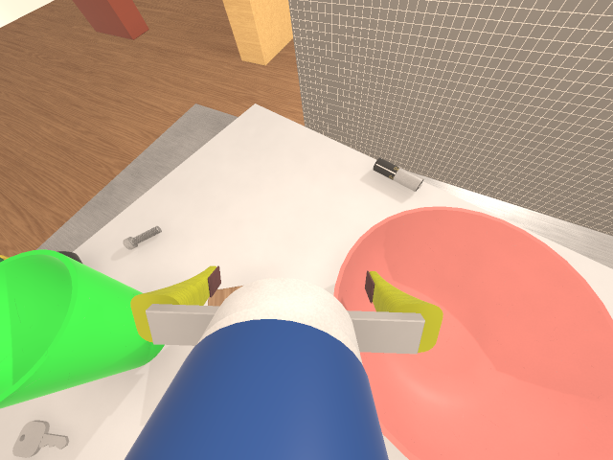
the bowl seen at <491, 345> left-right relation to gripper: right
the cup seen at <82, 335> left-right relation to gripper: left
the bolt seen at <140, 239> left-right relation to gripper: left
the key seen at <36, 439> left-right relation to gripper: left
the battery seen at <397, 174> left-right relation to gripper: right
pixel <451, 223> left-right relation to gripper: right
